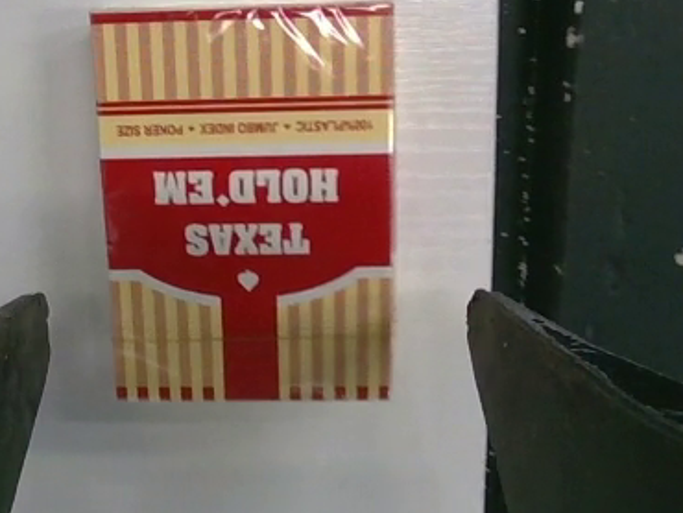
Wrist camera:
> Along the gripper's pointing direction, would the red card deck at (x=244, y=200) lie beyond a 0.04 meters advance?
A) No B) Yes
A
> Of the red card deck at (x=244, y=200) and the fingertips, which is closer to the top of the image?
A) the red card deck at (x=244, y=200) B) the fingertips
A
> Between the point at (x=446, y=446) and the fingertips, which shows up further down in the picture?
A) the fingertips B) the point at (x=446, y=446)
B
